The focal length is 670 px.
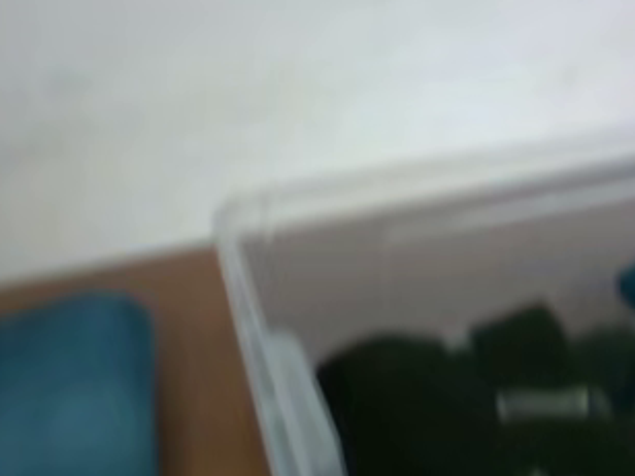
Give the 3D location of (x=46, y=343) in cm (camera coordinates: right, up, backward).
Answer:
(-17.4, -6.7, -40.9)

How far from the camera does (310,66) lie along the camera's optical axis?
607 mm

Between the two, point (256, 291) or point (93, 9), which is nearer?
point (256, 291)

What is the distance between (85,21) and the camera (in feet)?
1.793

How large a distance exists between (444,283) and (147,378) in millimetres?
193

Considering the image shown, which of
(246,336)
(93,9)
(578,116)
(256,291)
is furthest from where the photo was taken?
(578,116)

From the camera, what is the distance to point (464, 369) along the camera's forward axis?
32.3 cm

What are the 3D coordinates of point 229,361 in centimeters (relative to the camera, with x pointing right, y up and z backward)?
(-6.3, -8.9, -47.2)

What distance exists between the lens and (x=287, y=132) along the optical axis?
62.7 cm

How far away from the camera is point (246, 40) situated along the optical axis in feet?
1.919

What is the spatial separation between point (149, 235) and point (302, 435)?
17.62 inches

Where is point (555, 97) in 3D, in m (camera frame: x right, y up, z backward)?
(0.222, 0.131, -0.679)

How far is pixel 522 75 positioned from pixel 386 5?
15.1 centimetres

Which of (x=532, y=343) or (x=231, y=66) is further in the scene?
(x=231, y=66)

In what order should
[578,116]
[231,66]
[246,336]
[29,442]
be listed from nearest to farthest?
[246,336] → [29,442] → [231,66] → [578,116]

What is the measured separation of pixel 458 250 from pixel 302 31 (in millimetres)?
274

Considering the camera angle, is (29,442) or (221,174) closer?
(29,442)

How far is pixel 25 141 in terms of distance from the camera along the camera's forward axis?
0.571 metres

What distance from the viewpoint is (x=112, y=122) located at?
58.4 centimetres

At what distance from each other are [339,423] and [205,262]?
313 millimetres

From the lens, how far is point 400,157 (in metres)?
0.665

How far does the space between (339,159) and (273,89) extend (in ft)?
0.306

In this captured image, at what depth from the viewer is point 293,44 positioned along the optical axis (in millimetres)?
597
